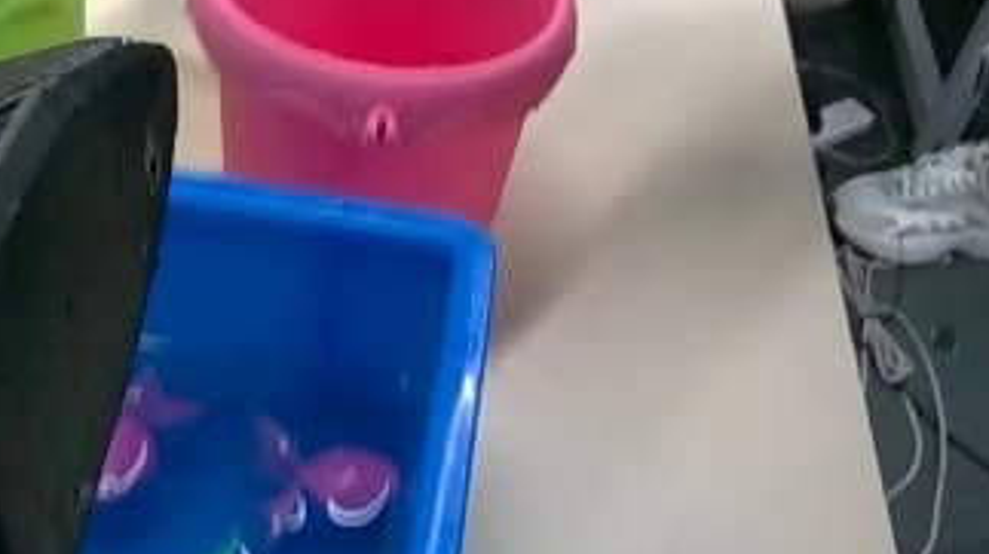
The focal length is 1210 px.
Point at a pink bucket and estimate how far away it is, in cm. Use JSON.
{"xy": [402, 102], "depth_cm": 32.1}
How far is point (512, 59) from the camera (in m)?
0.332
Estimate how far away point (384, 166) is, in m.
0.332
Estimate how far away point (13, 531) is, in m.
0.066
